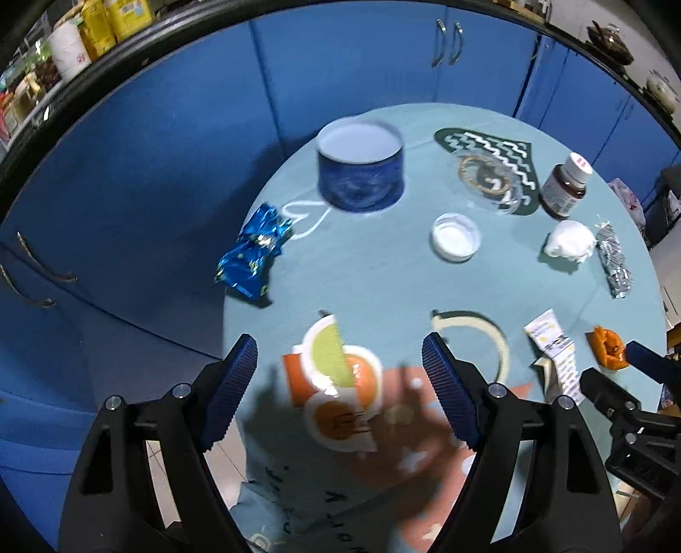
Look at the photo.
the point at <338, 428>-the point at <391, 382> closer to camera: the point at <338, 428>
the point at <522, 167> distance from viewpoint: 24 cm
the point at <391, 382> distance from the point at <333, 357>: 5 cm
